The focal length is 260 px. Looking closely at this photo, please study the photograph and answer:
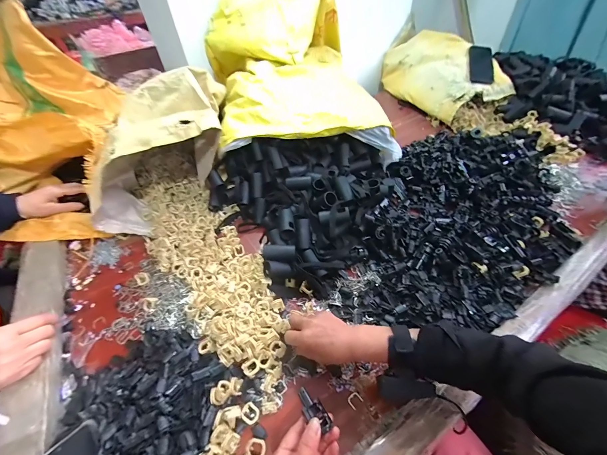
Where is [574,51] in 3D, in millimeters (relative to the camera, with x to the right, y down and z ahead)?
(1252, -813, 1204)

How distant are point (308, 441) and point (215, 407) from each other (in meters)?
0.159

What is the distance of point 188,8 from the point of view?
0.812 meters

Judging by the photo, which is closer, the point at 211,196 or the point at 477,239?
the point at 477,239

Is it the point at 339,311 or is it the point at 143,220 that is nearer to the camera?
the point at 339,311

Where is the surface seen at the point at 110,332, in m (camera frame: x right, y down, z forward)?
(-0.348, 0.189, 0.472)

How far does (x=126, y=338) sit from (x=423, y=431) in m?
0.493

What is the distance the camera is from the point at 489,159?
661 mm

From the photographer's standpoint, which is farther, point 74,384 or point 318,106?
point 318,106

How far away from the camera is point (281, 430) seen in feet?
1.193

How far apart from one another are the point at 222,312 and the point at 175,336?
8.6cm

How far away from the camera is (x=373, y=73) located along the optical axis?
1358 mm

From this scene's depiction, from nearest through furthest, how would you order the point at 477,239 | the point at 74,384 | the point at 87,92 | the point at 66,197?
the point at 74,384, the point at 477,239, the point at 66,197, the point at 87,92

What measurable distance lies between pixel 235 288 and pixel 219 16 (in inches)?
33.40

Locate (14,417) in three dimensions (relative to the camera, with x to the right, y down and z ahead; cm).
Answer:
(-39.8, 26.2, 35.9)

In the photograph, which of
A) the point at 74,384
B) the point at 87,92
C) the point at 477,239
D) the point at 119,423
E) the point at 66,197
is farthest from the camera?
the point at 87,92

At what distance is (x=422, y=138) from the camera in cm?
84.2

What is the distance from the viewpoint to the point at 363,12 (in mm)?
1260

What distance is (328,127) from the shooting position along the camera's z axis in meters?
0.633

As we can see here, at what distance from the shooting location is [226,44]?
2.467ft

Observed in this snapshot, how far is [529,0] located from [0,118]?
2.062 meters

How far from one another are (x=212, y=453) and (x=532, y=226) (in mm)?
713

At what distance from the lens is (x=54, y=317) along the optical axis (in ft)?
1.423
